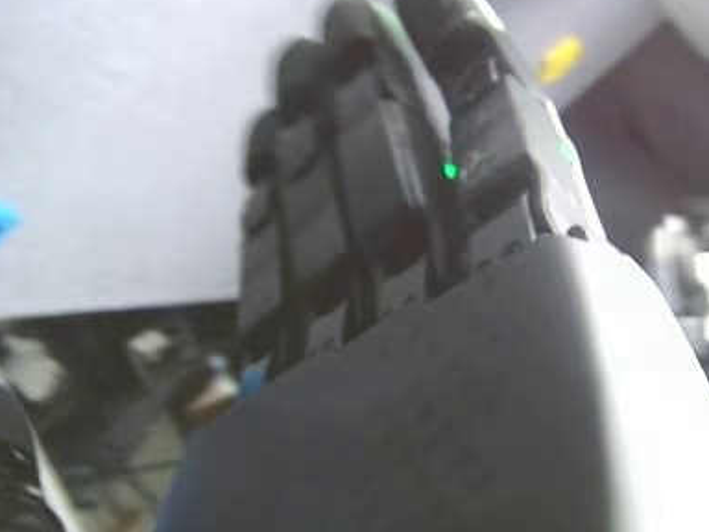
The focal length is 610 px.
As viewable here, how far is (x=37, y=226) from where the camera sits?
0.321m

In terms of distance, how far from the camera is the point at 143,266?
1.430 feet

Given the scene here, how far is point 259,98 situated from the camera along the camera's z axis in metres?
0.356

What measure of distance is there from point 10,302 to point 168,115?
0.160m

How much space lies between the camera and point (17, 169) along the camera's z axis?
10.86 inches

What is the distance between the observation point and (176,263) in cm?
46.3

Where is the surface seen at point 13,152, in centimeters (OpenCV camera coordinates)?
(-15.5, -5.2, 26.6)

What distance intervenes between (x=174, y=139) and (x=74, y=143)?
0.061 metres

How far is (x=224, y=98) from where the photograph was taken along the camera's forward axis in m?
0.334

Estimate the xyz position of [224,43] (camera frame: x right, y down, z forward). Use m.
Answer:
(-0.065, -0.111, 0.298)

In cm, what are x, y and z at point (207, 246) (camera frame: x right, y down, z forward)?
(-11.7, -1.5, 47.6)

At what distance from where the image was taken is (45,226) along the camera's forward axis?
32.5cm

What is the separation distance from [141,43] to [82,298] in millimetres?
218

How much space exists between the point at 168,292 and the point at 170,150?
18.9 centimetres

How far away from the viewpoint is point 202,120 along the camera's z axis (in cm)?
33.8

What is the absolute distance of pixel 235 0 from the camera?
0.279 meters
